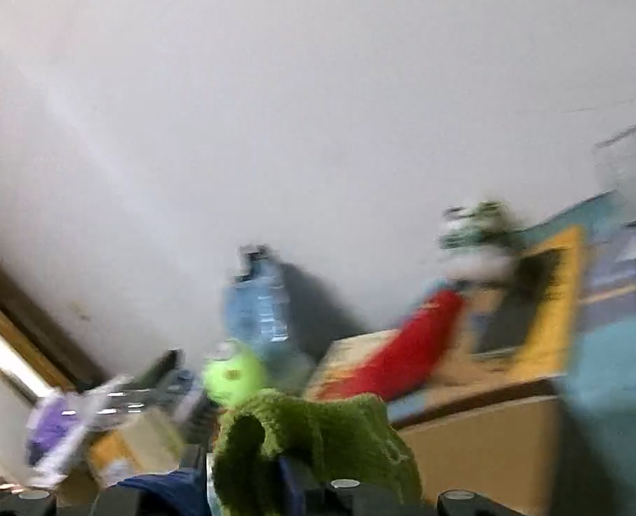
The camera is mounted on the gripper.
range to the point at [574, 496]: 21cm
closest to lens, the point at [26, 407] or the point at [314, 228]: the point at [314, 228]
the point at [49, 329] compared to the point at [500, 272], nearer: the point at [500, 272]
